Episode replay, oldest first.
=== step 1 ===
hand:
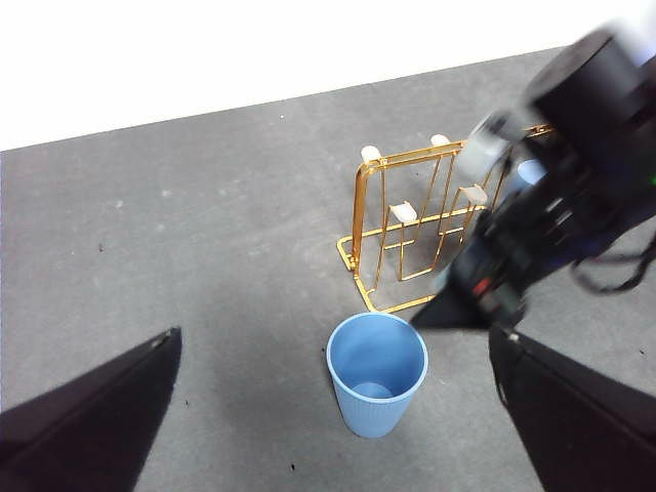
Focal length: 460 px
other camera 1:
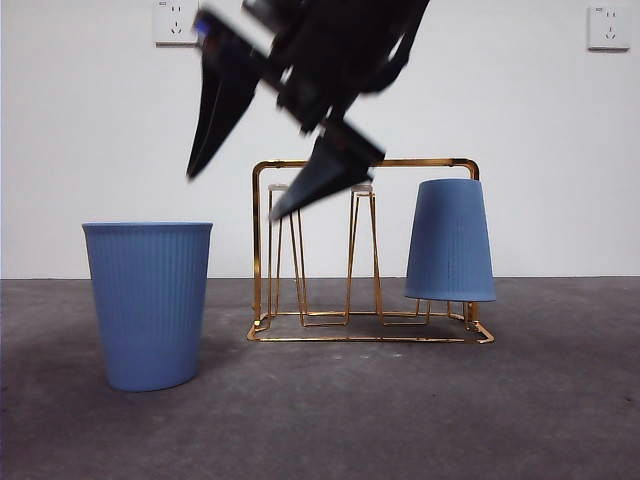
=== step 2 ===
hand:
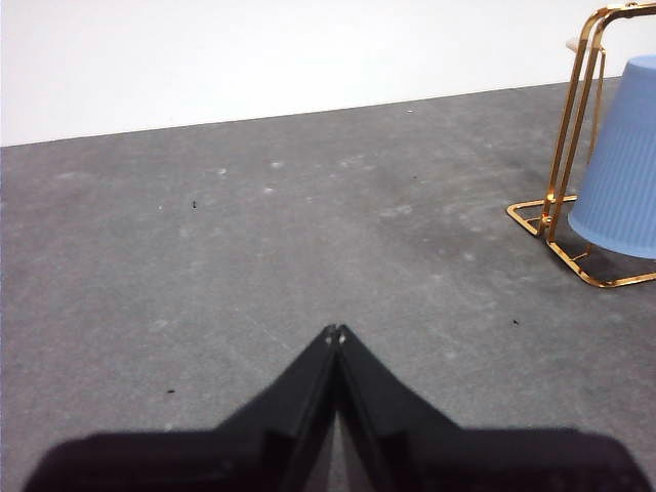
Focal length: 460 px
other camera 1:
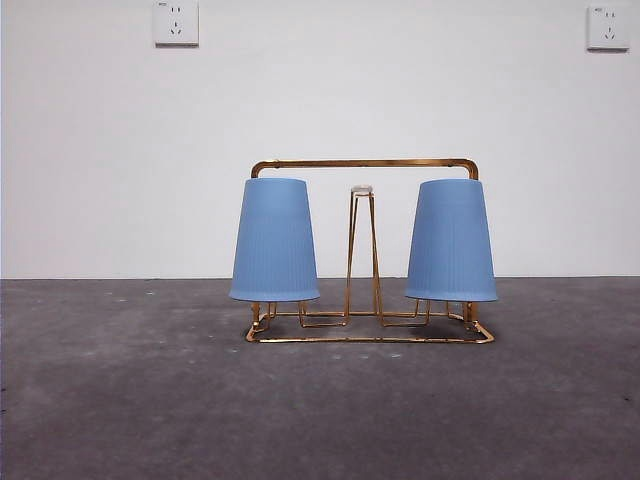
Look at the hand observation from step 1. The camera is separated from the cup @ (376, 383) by 18.7 in.
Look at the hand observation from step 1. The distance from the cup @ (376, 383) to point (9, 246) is 19.6 in.
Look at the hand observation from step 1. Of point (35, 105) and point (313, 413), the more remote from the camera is point (35, 105).
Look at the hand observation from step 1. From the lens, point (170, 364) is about 4.8 in away.
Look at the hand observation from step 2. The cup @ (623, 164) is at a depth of 11.0 in.
